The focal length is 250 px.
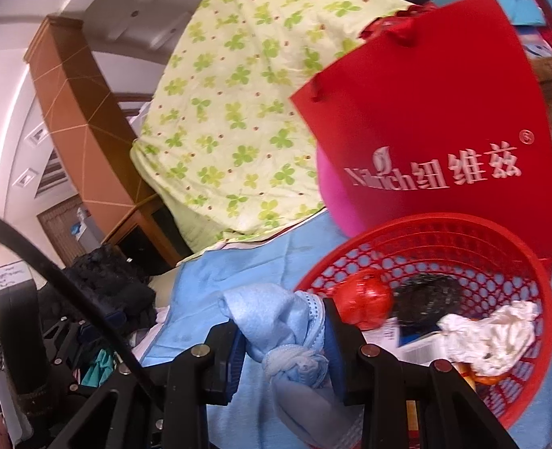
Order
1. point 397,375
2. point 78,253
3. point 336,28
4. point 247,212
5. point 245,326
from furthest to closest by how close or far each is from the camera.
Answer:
point 78,253, point 247,212, point 336,28, point 245,326, point 397,375

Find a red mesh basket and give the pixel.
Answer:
(458, 231)

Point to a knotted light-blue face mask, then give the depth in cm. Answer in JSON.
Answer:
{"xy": [278, 324], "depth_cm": 10.1}

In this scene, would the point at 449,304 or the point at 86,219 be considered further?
the point at 86,219

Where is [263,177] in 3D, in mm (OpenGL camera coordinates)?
(-56, 209, -1099)

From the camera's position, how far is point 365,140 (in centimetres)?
26.8

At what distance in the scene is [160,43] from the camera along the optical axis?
2457 mm

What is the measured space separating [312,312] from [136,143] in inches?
58.02

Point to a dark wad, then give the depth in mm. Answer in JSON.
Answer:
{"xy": [426, 296], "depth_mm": 208}

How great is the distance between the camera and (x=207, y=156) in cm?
114.9

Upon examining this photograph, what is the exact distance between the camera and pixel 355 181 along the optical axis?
35.8 centimetres

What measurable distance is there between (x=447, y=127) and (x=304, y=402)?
0.243 m

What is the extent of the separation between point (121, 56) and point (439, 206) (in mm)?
3352

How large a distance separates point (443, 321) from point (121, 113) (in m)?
1.788

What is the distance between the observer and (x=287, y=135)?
1.040m

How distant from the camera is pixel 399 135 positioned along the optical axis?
8.80 inches

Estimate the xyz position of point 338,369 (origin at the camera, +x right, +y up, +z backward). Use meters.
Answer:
(0.021, -0.049, -0.071)

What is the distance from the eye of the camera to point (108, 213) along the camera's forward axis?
3.842 ft

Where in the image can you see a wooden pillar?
[73, 114]

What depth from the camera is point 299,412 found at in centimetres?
7.9

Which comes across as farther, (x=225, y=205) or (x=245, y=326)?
(x=225, y=205)
